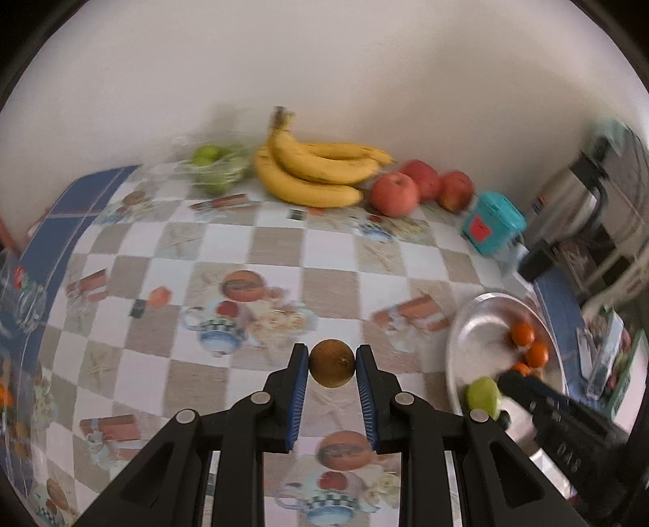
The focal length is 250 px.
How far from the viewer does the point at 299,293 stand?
0.275m

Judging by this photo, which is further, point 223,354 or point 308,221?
point 308,221

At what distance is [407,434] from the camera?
6.2 centimetres

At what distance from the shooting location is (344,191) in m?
0.342

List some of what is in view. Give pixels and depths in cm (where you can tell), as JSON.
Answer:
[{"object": "checkered patterned tablecloth", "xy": [227, 250], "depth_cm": 29.0}, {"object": "clear wrapper", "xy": [215, 170]}, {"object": "small round brown fruit", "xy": [332, 368], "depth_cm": 11.6}]

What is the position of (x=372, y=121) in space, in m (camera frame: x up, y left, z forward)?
(0.294, -0.079, 0.370)

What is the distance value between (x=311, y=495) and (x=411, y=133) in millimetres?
548

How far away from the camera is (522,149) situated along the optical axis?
370 mm

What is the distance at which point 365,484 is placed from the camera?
175 millimetres

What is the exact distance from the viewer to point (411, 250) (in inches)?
13.33

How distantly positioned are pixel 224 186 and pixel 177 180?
125 millimetres

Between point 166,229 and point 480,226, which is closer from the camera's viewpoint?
point 166,229

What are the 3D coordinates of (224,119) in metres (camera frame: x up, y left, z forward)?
(0.303, 0.191, 0.353)

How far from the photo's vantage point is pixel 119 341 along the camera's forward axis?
8.01 inches

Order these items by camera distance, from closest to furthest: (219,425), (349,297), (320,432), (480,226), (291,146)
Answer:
(219,425) < (320,432) < (349,297) < (291,146) < (480,226)

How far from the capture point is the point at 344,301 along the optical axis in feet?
0.912

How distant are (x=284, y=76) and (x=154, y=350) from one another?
441 mm

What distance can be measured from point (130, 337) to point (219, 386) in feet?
0.409
